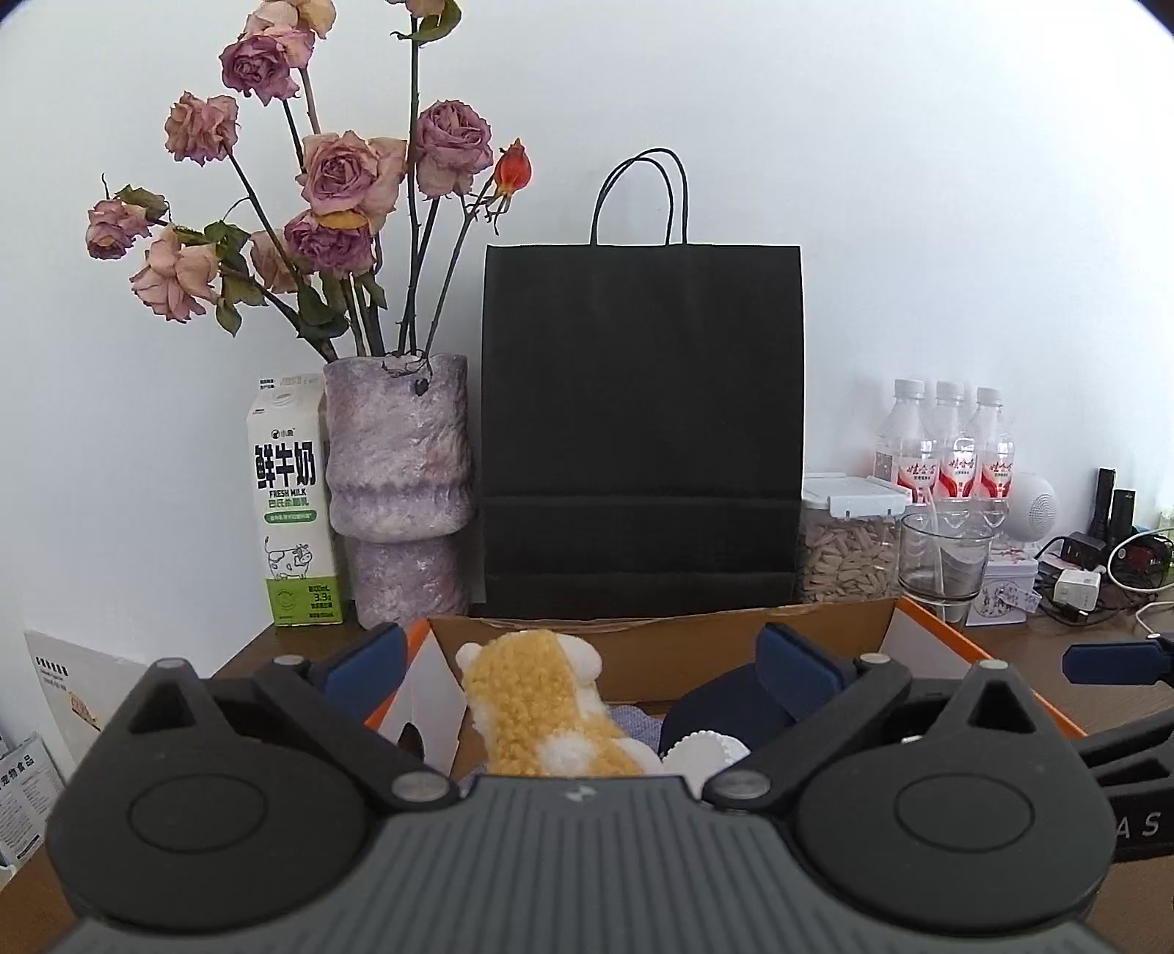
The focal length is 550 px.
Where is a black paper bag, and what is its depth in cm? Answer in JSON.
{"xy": [642, 379], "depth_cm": 41.2}
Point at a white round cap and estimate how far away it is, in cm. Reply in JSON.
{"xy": [902, 389], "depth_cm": 47.6}
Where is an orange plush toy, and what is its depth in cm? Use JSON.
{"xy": [540, 717], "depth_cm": 19.5}
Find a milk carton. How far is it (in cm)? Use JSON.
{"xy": [287, 432], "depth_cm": 43.3}
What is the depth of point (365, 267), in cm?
34.3
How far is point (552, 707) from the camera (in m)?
0.20
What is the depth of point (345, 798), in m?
0.05
